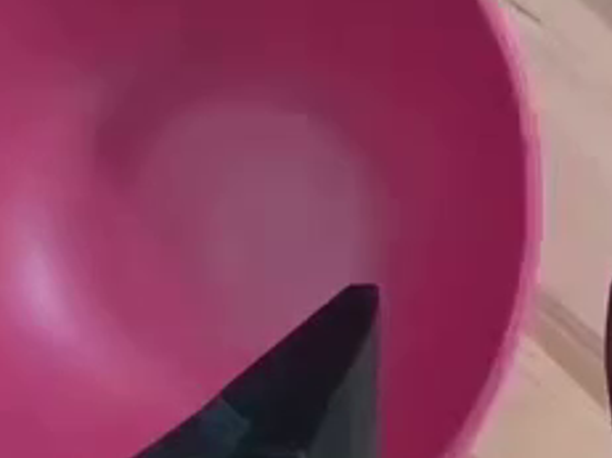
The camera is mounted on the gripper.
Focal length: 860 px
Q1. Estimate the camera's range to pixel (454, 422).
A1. 139 mm

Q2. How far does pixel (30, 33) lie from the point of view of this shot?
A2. 198 mm

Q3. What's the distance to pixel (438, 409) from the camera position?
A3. 148 mm

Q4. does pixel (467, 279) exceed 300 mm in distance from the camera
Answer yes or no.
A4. no

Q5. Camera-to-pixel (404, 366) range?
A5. 171 mm

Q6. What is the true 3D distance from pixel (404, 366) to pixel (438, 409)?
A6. 23 mm

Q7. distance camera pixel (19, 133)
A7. 212 mm

